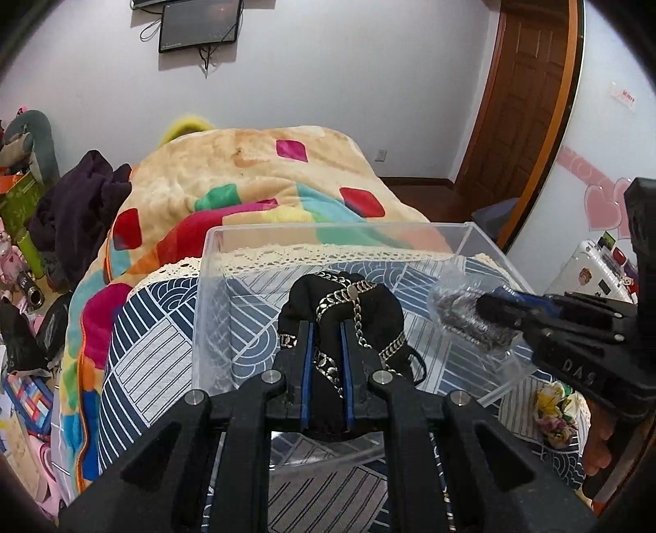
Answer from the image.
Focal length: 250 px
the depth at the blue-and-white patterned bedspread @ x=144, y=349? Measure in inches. 6.1
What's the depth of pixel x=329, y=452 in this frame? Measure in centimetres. 12.9
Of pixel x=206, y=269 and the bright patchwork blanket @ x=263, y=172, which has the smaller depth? pixel x=206, y=269
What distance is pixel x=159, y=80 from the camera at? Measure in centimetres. 77.8
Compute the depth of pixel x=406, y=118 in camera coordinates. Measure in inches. 59.5
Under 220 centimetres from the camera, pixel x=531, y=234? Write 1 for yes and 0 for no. 1
